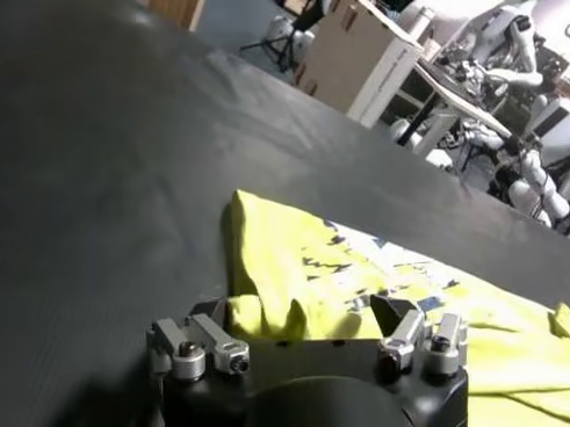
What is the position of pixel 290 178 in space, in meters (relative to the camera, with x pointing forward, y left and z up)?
(0.379, -0.006, 0.035)

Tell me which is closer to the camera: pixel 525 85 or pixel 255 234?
pixel 255 234

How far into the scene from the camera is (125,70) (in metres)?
0.369

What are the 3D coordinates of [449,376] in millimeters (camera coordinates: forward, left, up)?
(155, -68, -67)

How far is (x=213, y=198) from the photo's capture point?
295 mm

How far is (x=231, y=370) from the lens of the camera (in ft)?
0.508

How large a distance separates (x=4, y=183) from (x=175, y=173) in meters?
0.111

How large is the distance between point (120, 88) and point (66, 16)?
12.2 cm

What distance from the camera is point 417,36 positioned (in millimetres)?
1759

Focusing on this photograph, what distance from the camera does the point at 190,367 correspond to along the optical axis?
15.2 cm

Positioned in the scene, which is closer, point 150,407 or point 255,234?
point 150,407

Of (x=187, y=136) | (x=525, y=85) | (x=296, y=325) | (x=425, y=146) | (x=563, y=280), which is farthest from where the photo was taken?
(x=525, y=85)

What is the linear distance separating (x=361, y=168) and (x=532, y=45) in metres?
2.663

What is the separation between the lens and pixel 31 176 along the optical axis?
0.223m

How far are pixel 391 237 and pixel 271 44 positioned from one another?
3.574 metres

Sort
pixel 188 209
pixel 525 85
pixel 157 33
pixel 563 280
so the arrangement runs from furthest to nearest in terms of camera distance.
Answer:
pixel 525 85 → pixel 563 280 → pixel 157 33 → pixel 188 209

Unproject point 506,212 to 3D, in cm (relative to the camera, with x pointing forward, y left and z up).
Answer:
(66.5, -39.1, 0.1)

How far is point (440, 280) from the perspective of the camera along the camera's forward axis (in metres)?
0.340

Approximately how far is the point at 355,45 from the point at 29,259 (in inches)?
52.24

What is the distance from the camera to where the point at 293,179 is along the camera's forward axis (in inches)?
14.94

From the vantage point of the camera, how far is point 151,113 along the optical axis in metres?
0.337

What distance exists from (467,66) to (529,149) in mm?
1120

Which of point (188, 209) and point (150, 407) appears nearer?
point (150, 407)
